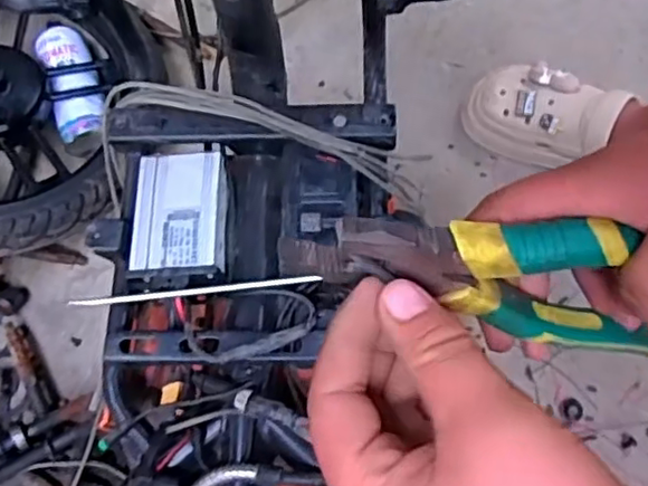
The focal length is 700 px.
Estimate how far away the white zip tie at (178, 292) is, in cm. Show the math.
Edge pixels: (66, 305), (322, 277)
Physical size ≈ 18.9 cm
Size in the image = √((322 - 66)² + (305 - 277)²) = 258 px
Distance = focal length · physical size / size in the image = 700 · 18.9 / 258 = 51.3 cm
